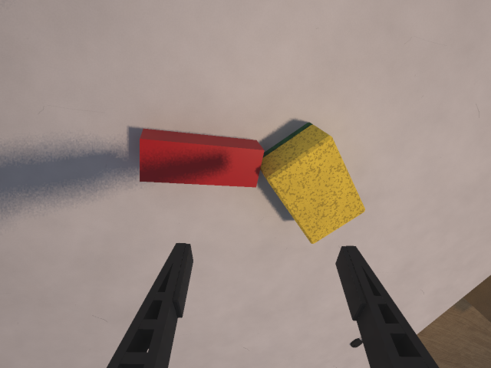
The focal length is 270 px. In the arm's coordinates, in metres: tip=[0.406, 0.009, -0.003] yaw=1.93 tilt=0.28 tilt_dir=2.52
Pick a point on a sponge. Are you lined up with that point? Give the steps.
Sponge: at (312, 182)
Going straight down, the gripper lands at: (231, 170)
Gap right in the picture ≈ 0.062 m
Gap up in the picture ≈ -0.009 m
Picture right, in the arm's axes = (cos(yaw), sin(yaw)) = (cos(1.93), sin(1.93)) = (-0.352, 0.936)
Picture up, in the arm's axes = (-sin(yaw), cos(yaw)) = (-0.936, -0.352)
Move = gap right × picture right + gap up × picture up = 0.062 × (-0.352, 0.936) + (-0.009) × (-0.936, -0.352) = (-0.013, 0.061) m
Target = tip + move = (0.406, 0.009) + (-0.013, 0.061) = (0.393, 0.070) m
Length of the move = √((-0.013)² + 0.061²) = 0.062 m
Lined up (within 0.02 m)? 0.062 ≥ 0.02, so no
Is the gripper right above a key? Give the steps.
Key: at (356, 343)
Going straight down, the gripper lands at: (231, 170)
Gap right in the picture ≈ 0.200 m
Gap up in the picture ≈ -0.332 m
Picture right, in the arm's axes = (cos(yaw), sin(yaw)) = (cos(1.93), sin(1.93)) = (-0.352, 0.936)
Picture up, in the arm's axes = (-sin(yaw), cos(yaw)) = (-0.936, -0.352)
Move = gap right × picture right + gap up × picture up = 0.200 × (-0.352, 0.936) + (-0.332) × (-0.936, -0.352) = (0.240, 0.304) m
Target = tip + move = (0.406, 0.009) + (0.240, 0.304) = (0.646, 0.313) m
Length of the move = √(0.240² + 0.304²) = 0.387 m
Lined up (within 0.02 m)? 0.387 ≥ 0.02, so no
